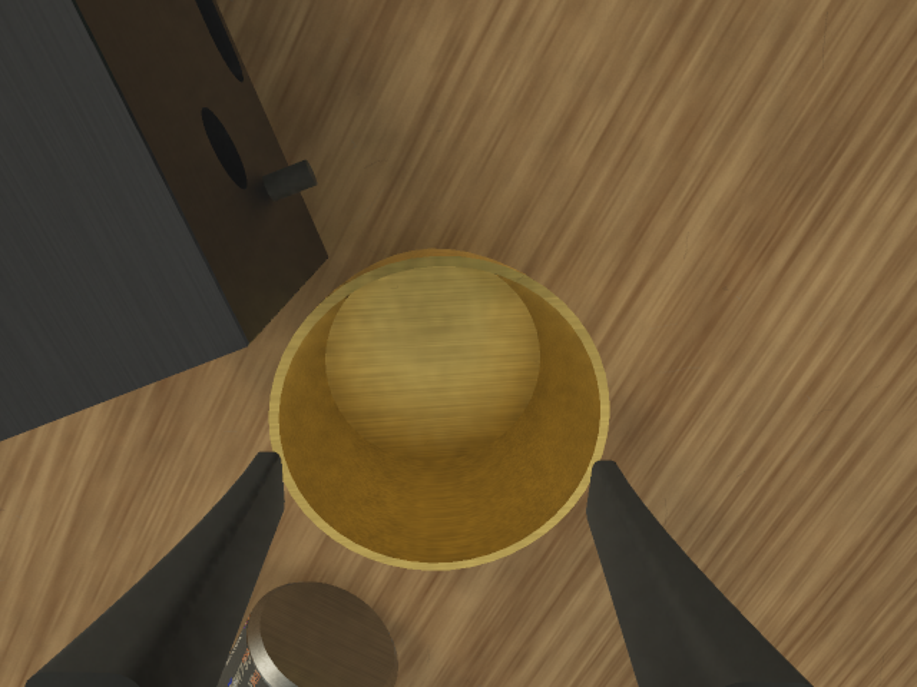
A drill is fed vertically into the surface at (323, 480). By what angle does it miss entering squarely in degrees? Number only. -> 86
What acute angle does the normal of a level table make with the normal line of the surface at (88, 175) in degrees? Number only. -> 0
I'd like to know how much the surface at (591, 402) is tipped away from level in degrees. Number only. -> 87
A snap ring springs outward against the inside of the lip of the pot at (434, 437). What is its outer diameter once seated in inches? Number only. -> 4.5
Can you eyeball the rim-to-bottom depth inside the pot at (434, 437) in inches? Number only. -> 2.8
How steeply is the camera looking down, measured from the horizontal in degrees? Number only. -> 73
